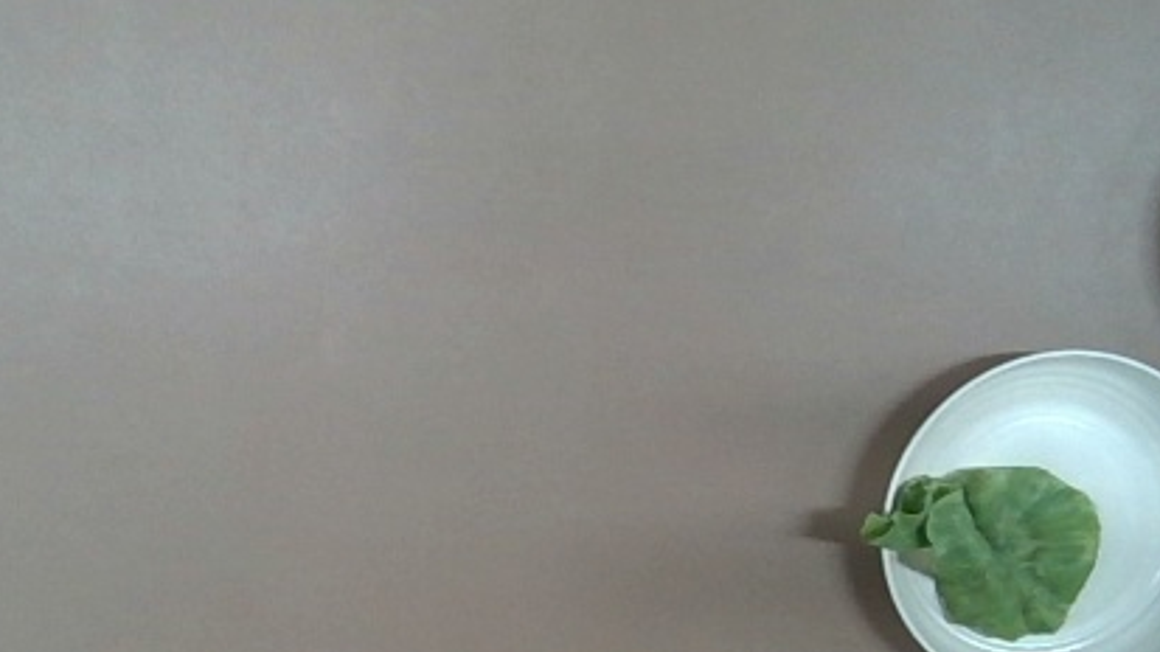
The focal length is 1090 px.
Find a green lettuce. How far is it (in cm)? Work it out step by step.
Location: (1001, 535)
Edge pixels: (942, 596), (1055, 475)
Size in pixels = sqrt((1055 - 942)**2 + (596 - 475)**2) = 166 px
Real size ~ 9.2 cm
Depth = focal length * real size / size in pixels = 1090 * 9.2 / 166 = 60.4 cm
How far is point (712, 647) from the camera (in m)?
0.64
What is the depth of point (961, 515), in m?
0.60
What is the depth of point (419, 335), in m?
0.61
